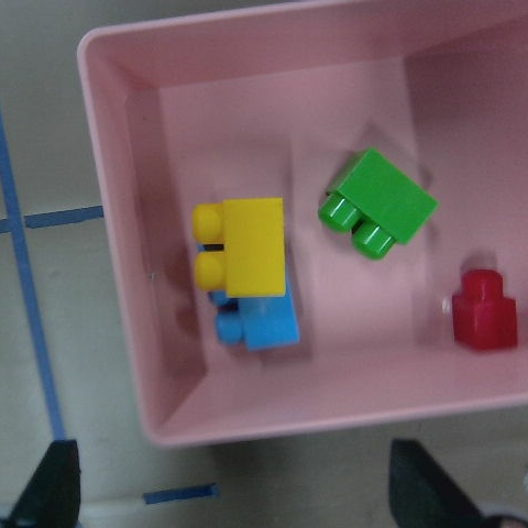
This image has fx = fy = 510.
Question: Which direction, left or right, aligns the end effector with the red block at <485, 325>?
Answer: Right

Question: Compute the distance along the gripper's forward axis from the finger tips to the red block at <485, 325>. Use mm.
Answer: 208 mm

